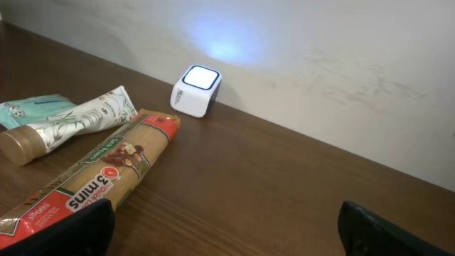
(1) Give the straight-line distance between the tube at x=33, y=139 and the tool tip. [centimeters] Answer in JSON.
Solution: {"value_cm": 32.2}
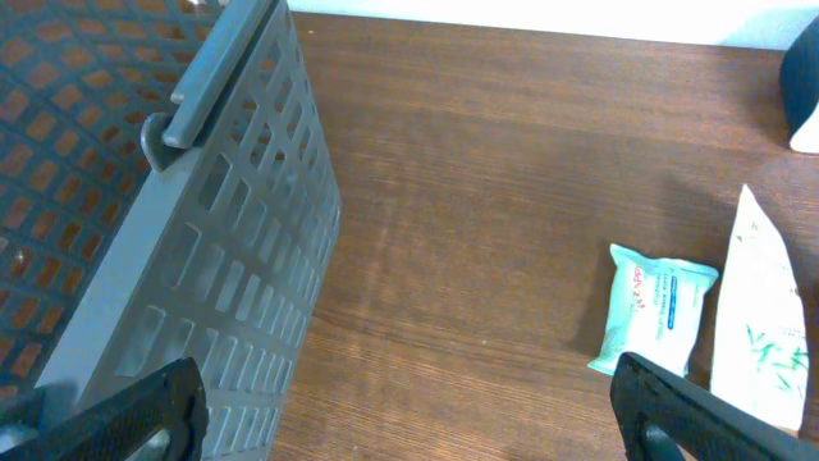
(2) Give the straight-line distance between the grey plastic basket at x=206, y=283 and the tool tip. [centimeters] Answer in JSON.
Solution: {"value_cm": 14.2}
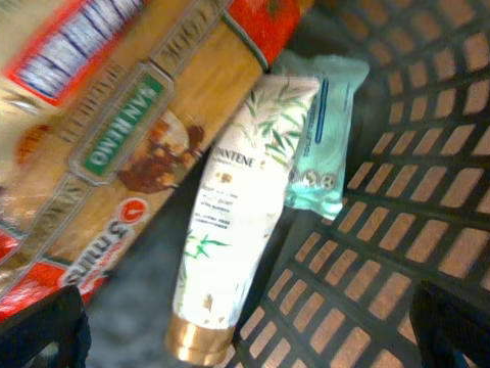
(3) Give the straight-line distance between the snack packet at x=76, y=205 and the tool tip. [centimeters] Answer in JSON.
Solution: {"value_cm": 14.8}
